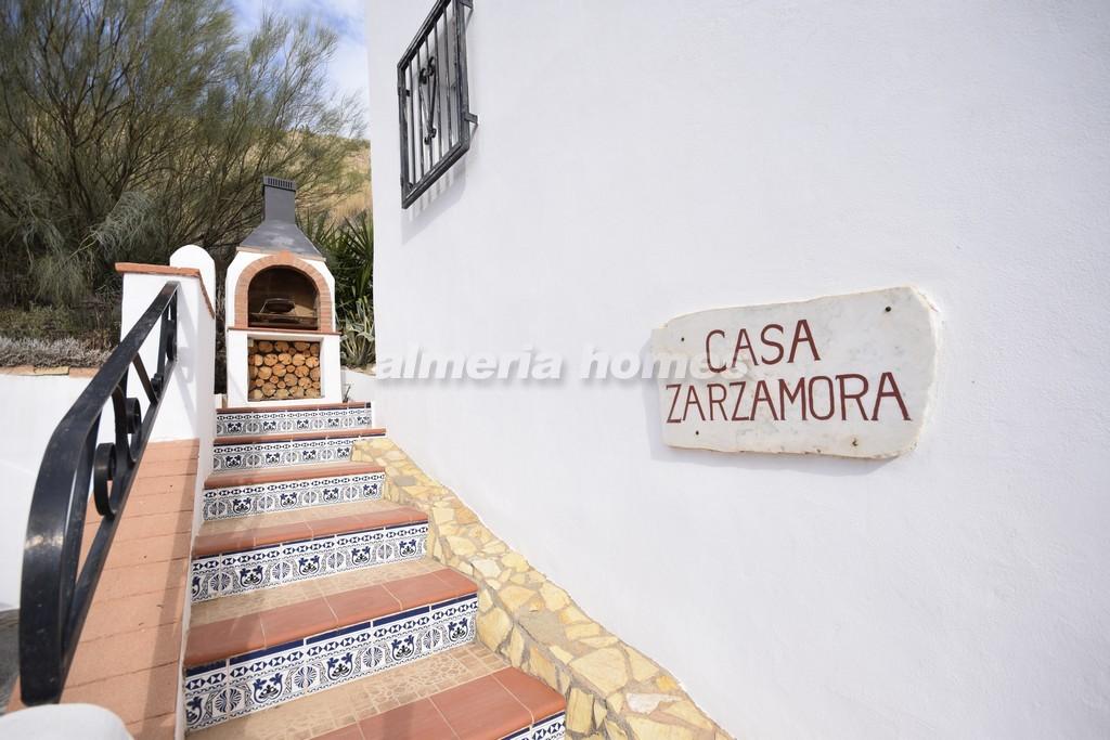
For this image, is the stacked firewood at column 283, row 370 less than 360cm away from the camera? Reply YES or NO.
Answer:
NO.
What is the depth value of the surface at column 906, row 389, in cm?
Answer:
134
The surface at column 741, row 35 — depth, in cm?
Answer:
165
I want the one farther from the camera, the red tile coping at column 320, row 614 or the stone sign plaque at column 800, row 376.
Answer:
red tile coping
How far from the camera would you say the decorative tiled riser at column 325, row 662 is, in cm?
Answer:
201
Given 1000cm, is the surface at column 100, row 134 nearer the camera than that? Reply YES or NO.
Answer:
YES.
What distance is the surface at column 578, row 479 from the camera at, in cm?
Answer:
218
Between the stone sign plaque at column 800, row 376 and the decorative tiled riser at column 325, row 662, what's the distance, in cm?
Answer:
170
